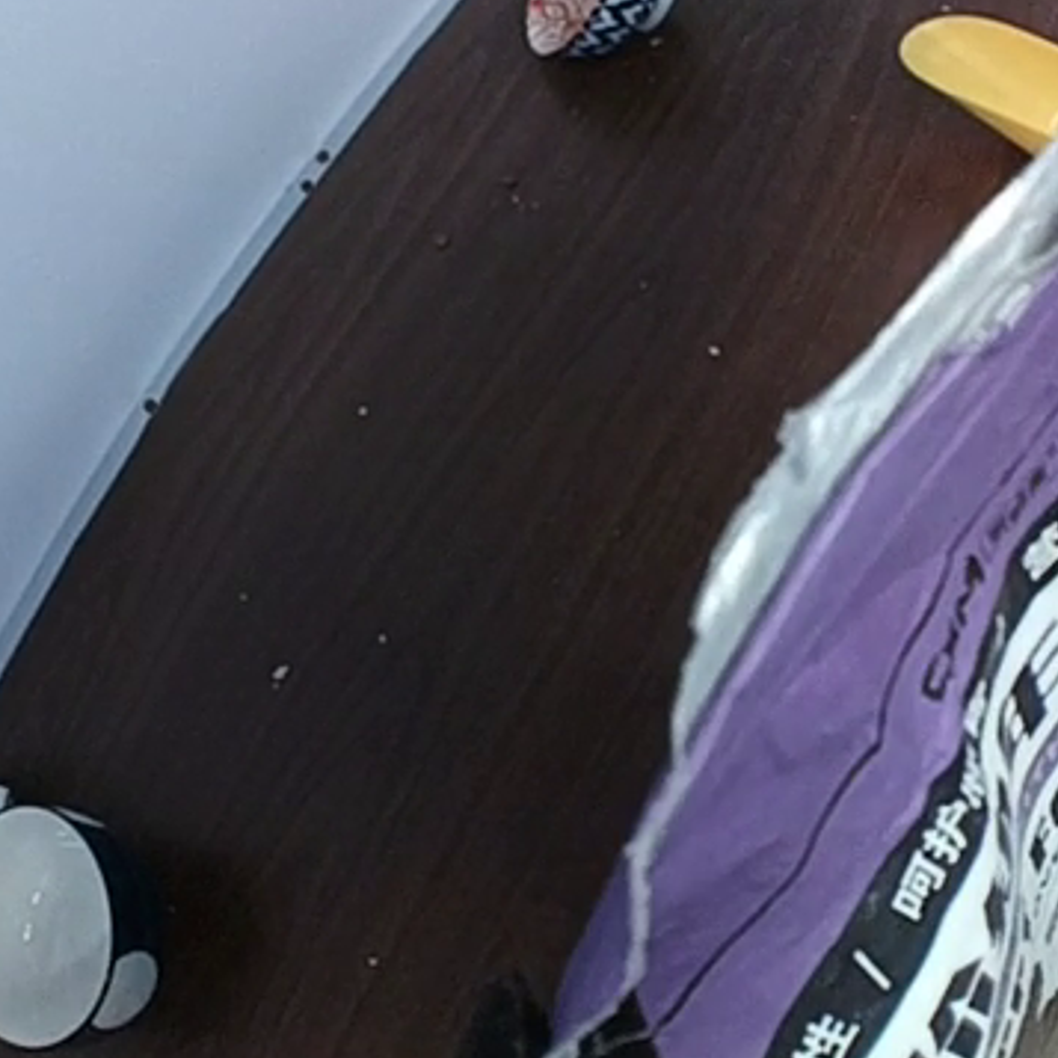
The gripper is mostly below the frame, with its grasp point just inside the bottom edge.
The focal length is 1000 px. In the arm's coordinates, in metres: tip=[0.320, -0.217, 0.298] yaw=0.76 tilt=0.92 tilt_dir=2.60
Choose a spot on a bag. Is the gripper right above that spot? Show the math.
Bag: pixel (1015, 591)
Where the gripper would land: (804, 967)
Offset right in the picture ≈ 0.057 m
Offset up in the picture ≈ 0.054 m
Picture right, in the arm's axes = (cos(yaw), sin(yaw)) = (cos(0.76), sin(0.76)) = (0.725, 0.689)
Picture up, in the arm's axes = (-sin(yaw), cos(yaw)) = (-0.689, 0.725)
Move = offset right · picture right + offset up · picture up = 0.057 · (0.725, 0.689) + 0.054 · (-0.689, 0.725) = (0.004, 0.078) m
Goal = tip + move = (0.320, -0.217) + (0.004, 0.078) = (0.324, -0.139) m
Distance to move = √(0.004² + 0.078²) = 0.078 m
Lined up (within 0.02 m)? 0.078 ≥ 0.02, so no
